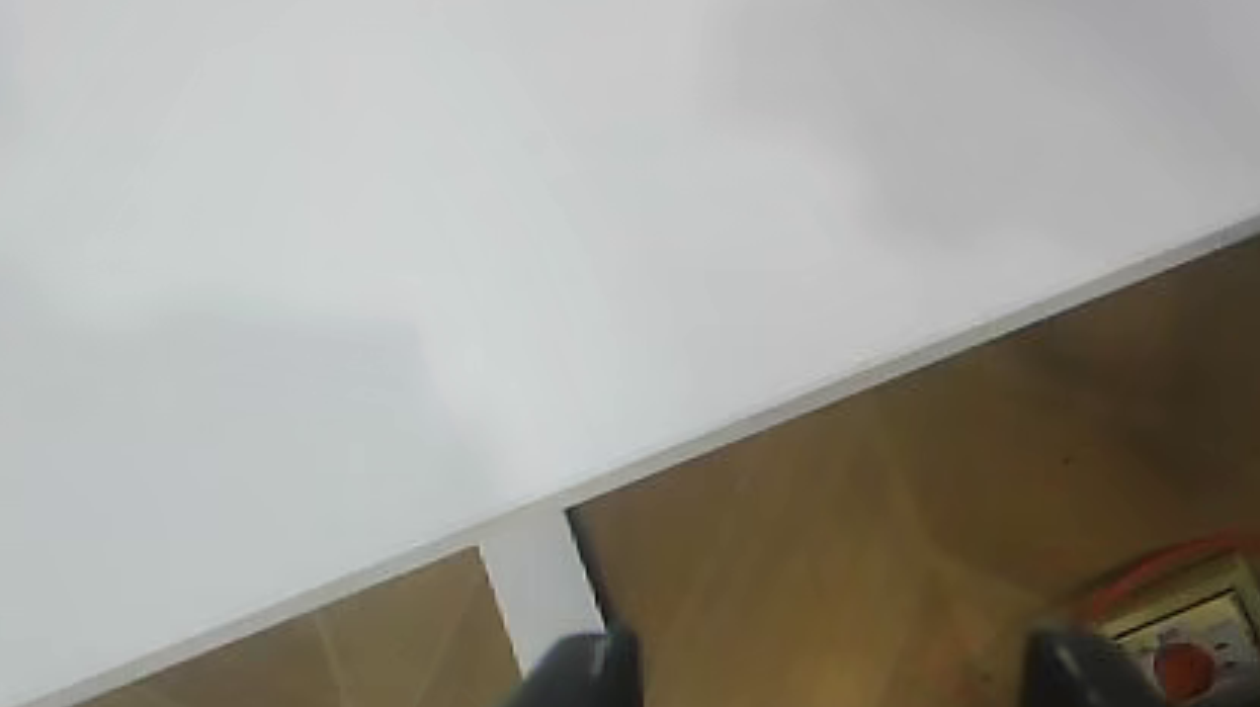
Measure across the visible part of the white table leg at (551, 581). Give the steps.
Physical span ≈ 6.2 cm
Opposite edges: (499, 600), (585, 570)
Span in pixels = √((585 - 499)² + (600 - 570)²) = 91 px
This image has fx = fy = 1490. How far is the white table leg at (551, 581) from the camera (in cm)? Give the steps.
Distance = focal length × physical span / span in pixels = 1490 × 6.2 / 91 = 101.5 cm
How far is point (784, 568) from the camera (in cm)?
105.7
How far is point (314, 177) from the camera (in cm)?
32.5
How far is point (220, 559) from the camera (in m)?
0.306
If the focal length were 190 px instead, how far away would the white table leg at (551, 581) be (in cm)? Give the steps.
Distance = focal length × physical span / span in pixels = 190 × 6.2 / 91 = 12.9 cm
